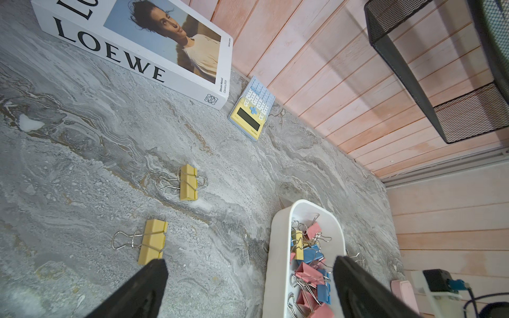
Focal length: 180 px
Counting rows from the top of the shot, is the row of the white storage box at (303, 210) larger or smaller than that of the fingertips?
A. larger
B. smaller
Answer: B
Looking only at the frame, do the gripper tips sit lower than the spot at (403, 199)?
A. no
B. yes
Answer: B
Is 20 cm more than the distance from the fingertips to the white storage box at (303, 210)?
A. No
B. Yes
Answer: A
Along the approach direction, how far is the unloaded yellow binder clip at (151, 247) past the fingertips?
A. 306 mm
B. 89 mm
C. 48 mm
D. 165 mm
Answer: B
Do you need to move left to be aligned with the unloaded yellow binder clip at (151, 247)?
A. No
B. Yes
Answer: B
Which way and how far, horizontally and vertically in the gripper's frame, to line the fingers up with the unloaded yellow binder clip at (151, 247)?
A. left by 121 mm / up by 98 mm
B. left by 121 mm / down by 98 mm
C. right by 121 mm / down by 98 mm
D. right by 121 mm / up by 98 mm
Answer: B
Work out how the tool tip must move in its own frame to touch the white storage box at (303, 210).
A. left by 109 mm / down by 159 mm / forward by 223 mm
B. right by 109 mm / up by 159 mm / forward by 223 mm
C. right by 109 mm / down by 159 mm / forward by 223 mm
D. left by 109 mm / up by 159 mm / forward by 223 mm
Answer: C
